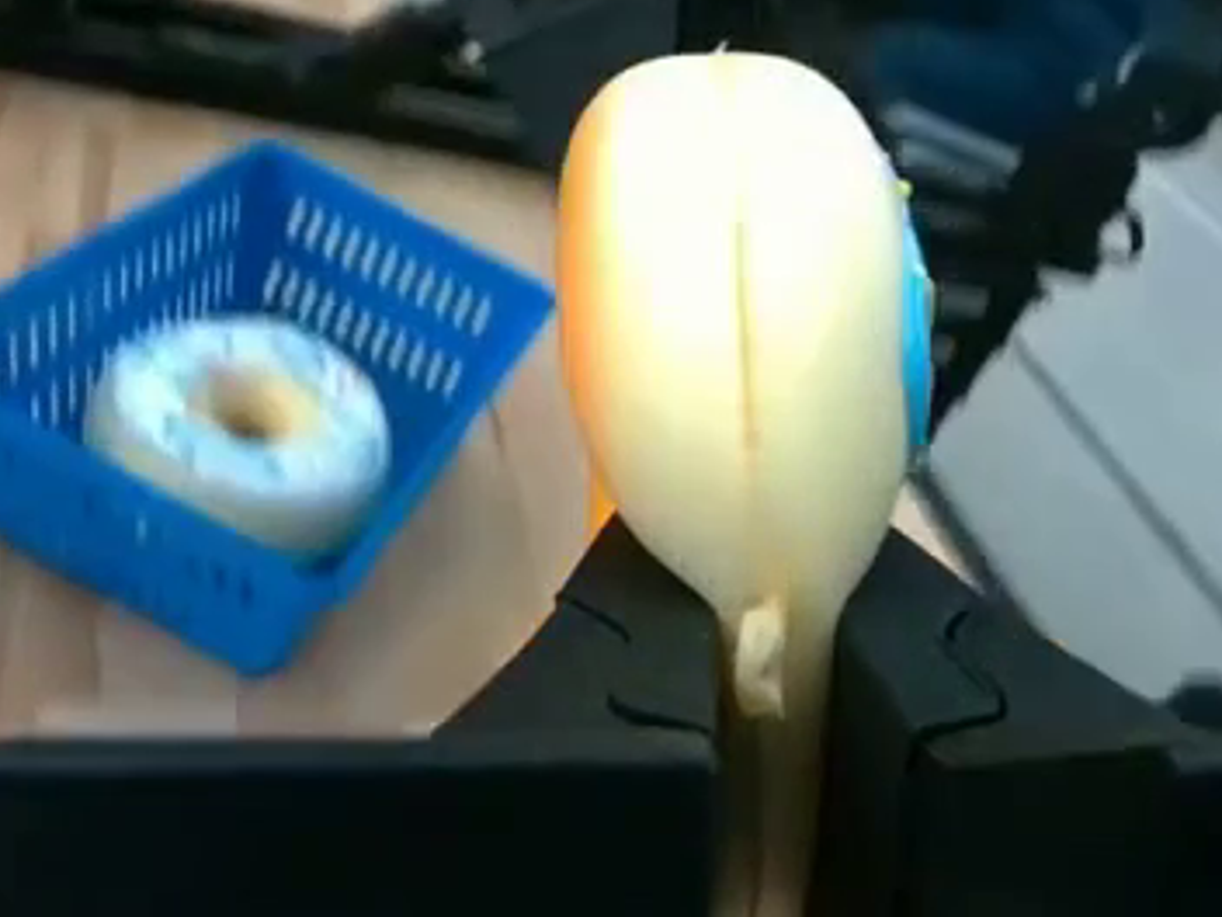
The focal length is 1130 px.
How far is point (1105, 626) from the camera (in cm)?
187.3
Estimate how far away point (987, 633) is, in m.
0.069
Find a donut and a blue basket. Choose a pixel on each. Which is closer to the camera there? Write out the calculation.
Donut: at (234, 411), depth ≈ 31.4 cm
Blue basket: at (272, 237), depth ≈ 37.5 cm
Compare the depths: 31.4 < 37.5
Closer to the camera: donut
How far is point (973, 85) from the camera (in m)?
0.696
